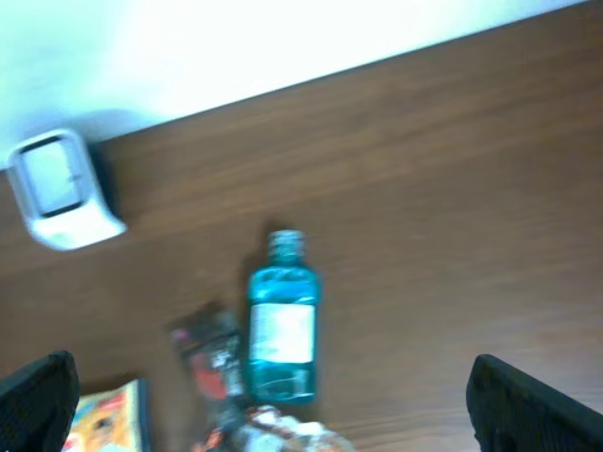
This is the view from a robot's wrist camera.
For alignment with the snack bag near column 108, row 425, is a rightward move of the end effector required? No.
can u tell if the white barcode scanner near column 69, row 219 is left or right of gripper Left.
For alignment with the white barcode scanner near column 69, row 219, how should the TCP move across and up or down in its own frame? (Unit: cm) 23.2 cm left, then 11.5 cm down.
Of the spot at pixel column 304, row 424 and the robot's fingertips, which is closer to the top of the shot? The robot's fingertips.
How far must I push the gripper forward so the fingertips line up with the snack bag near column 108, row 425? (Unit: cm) Approx. 22.9 cm.
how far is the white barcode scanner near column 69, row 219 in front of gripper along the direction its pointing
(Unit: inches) Approx. 13.8 in.
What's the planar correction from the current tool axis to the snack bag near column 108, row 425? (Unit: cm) 17.4 cm left, then 30.0 cm down.
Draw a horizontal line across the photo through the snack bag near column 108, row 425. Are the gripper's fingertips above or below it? Above.
